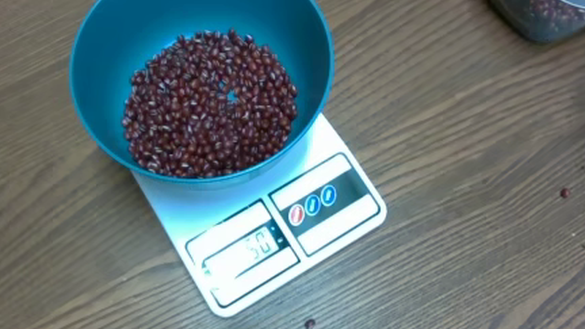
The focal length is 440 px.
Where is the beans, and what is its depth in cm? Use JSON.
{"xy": [209, 103], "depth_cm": 32.2}
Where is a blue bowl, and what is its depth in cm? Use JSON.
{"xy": [94, 61], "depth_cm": 29.8}
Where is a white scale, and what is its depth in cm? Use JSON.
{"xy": [343, 218], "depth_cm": 32.9}
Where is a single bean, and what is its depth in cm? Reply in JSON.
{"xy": [566, 192], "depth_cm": 34.1}
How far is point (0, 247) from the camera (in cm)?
35.5
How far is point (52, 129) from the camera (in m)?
0.38
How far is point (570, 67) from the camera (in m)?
0.37
